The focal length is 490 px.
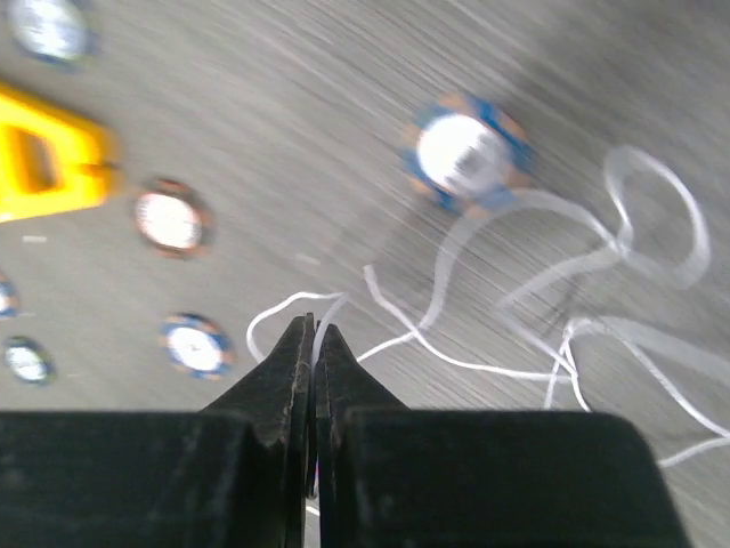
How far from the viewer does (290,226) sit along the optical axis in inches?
8.52

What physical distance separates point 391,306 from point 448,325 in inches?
1.00

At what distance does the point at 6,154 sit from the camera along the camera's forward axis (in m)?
0.231

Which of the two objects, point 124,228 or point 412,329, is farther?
point 124,228

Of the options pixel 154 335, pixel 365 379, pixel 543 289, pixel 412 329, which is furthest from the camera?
pixel 154 335

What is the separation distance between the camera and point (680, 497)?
0.209 metres

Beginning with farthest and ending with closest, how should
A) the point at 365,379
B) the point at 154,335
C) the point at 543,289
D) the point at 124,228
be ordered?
the point at 154,335
the point at 124,228
the point at 543,289
the point at 365,379

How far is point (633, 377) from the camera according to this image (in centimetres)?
19.9

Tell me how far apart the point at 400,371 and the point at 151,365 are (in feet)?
0.502

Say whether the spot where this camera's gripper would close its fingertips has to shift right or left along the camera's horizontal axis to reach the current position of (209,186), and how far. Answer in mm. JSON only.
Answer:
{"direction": "left", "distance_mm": 56}

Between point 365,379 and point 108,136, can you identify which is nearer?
point 365,379

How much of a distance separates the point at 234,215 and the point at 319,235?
42 mm

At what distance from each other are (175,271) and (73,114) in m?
0.089

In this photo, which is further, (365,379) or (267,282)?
(267,282)

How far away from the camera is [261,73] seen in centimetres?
19.2

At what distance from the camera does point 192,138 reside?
213 mm

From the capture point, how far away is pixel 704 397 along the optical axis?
0.637 ft

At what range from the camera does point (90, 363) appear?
30.0 centimetres

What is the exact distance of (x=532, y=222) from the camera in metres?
0.186

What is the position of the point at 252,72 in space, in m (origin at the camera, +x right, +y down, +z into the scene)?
(-0.045, -0.080, 0.193)

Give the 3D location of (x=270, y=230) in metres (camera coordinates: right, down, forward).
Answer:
(-0.043, -0.020, 0.220)

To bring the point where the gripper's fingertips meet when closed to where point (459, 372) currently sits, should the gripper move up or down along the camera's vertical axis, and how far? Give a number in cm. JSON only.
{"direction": "down", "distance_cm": 2.6}

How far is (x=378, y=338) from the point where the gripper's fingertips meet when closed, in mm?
82

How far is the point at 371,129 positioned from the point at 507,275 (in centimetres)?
7.7

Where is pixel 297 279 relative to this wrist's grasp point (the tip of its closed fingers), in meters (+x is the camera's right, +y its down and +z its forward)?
(-0.016, -0.015, 0.078)

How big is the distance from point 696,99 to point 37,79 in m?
0.270

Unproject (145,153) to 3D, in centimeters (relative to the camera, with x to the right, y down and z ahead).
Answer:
(-10.3, -5.7, 22.4)
